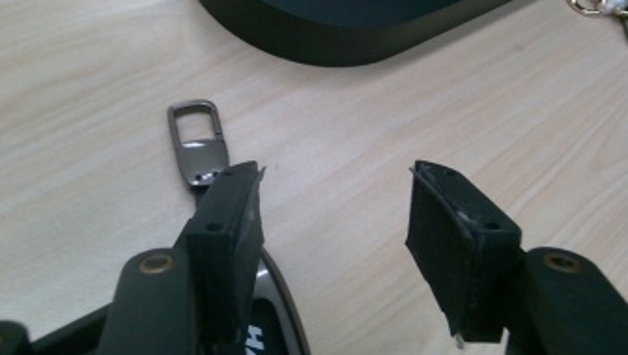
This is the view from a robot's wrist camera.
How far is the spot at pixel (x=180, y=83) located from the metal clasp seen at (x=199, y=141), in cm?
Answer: That's roughly 3.2 cm.
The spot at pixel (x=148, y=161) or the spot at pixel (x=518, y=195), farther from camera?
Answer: That would be the spot at pixel (x=518, y=195).
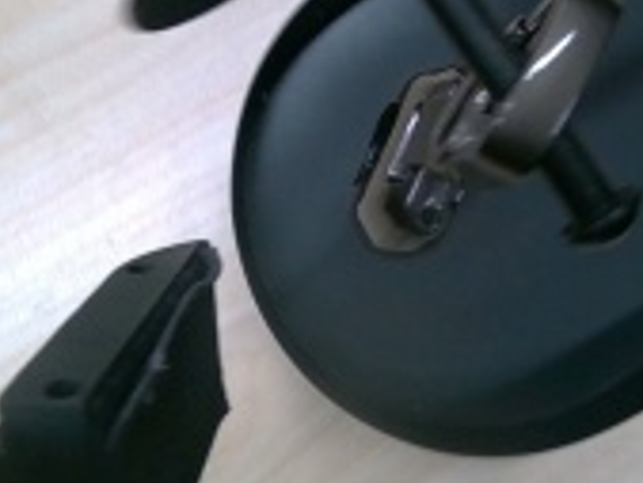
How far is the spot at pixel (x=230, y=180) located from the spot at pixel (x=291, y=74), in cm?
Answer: That's roughly 3.7 cm.
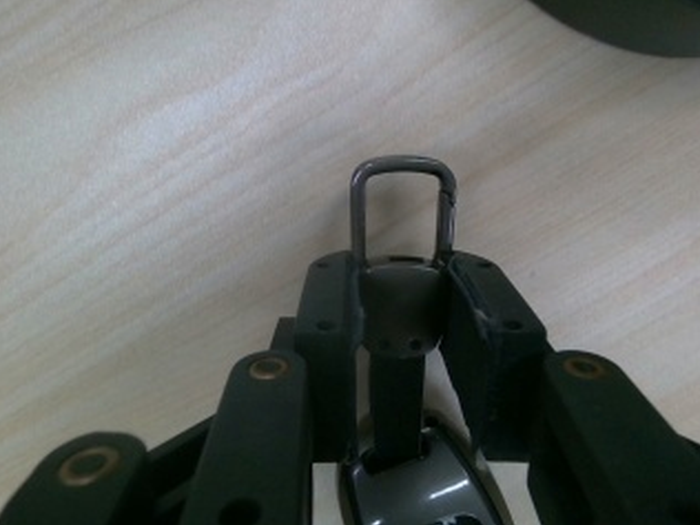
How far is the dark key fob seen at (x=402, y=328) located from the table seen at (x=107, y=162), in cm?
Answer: That's roughly 7.8 cm.
